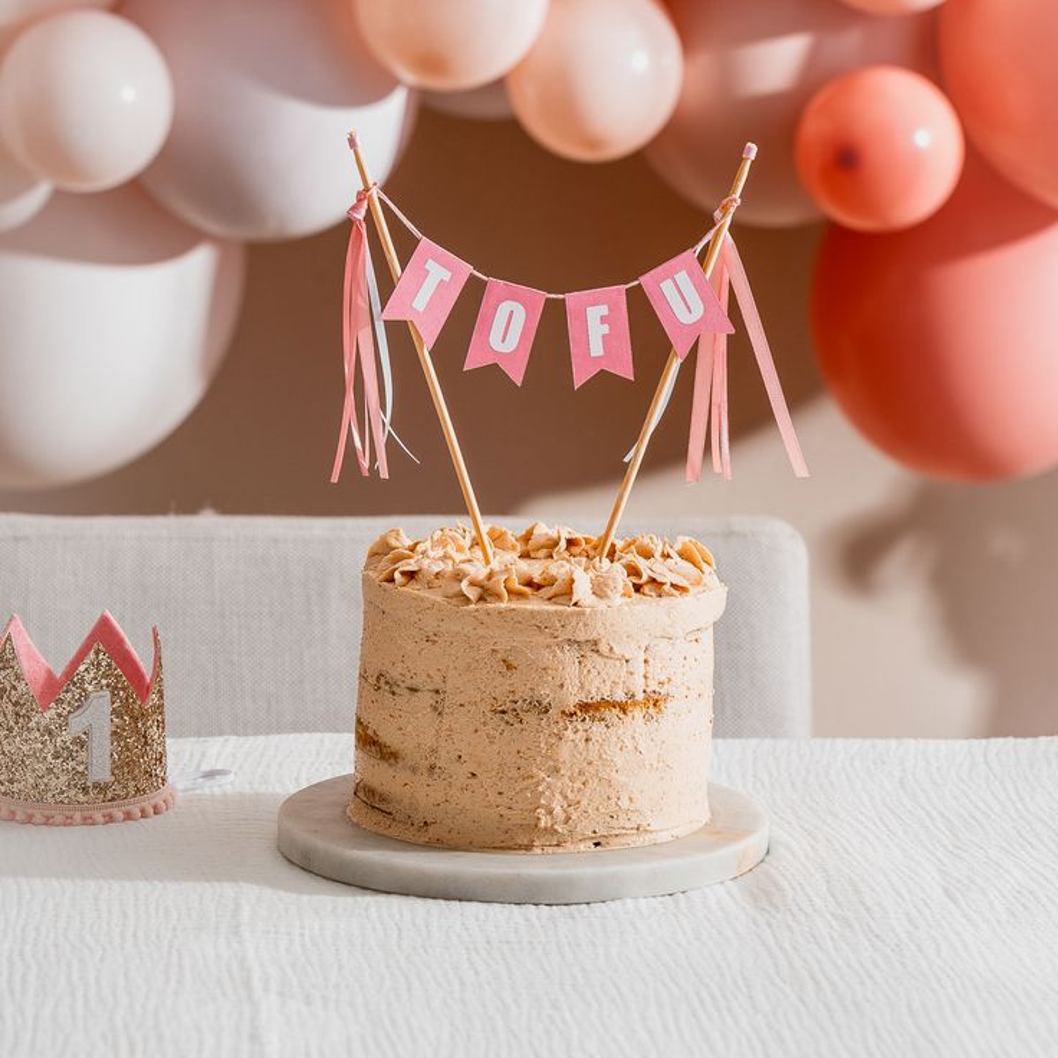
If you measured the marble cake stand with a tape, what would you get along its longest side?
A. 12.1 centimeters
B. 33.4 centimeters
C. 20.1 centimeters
C
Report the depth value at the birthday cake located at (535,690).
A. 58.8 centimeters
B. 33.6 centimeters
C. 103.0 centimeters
C
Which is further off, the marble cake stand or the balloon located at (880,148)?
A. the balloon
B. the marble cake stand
A
